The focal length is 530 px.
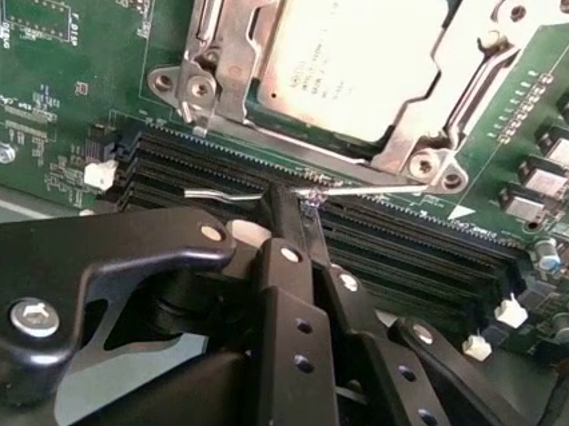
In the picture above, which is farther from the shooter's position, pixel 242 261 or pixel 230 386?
pixel 242 261

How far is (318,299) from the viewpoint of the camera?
12.2 centimetres

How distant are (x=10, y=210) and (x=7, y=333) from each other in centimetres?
14.3

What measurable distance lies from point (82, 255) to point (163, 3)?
0.296 ft

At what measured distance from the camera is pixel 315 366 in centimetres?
8.3

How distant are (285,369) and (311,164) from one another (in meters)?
0.101

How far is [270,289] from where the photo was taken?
100 mm

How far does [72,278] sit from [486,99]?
119 mm

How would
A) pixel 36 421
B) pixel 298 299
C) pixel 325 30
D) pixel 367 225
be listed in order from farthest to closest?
pixel 367 225, pixel 325 30, pixel 298 299, pixel 36 421

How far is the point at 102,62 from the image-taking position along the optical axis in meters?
0.160

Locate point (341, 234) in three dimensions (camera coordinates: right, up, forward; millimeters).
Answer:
(19, -8, 185)

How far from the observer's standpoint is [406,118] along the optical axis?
0.152 m

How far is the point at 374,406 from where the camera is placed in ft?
0.289

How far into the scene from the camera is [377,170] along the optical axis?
0.166 metres

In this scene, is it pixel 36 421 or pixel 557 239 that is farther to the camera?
pixel 557 239

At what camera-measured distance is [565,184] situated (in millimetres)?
167

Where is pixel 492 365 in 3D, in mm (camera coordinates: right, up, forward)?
(81, -60, 209)
